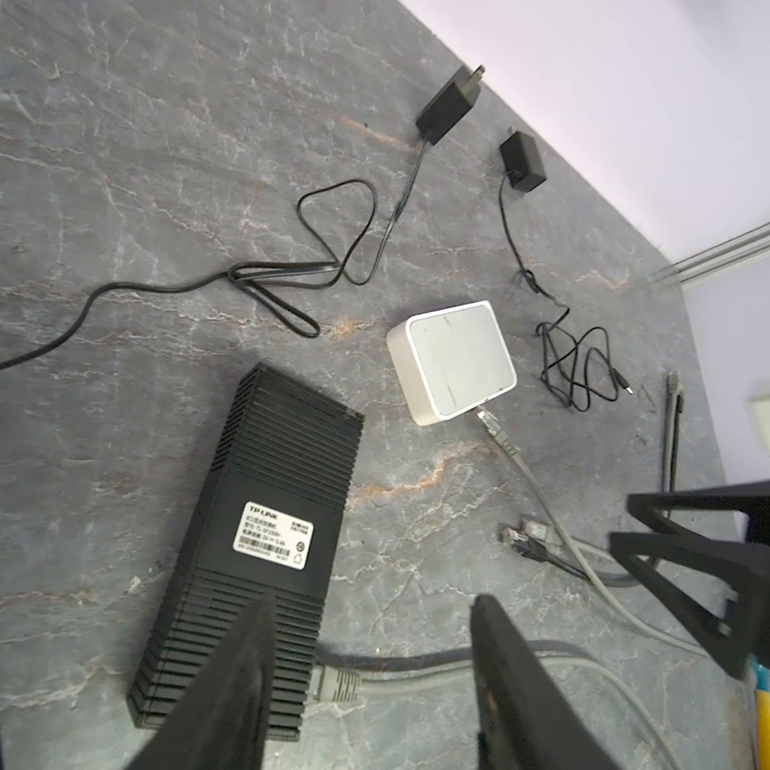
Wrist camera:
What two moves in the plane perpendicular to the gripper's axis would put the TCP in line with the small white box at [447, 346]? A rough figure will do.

6 cm to the right, 3 cm down

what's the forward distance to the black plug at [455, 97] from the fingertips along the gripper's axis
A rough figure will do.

about 37 cm

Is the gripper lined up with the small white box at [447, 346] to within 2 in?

no

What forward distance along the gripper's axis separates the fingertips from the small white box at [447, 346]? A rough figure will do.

about 22 cm

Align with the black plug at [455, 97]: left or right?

right

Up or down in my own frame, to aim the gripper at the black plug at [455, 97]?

up

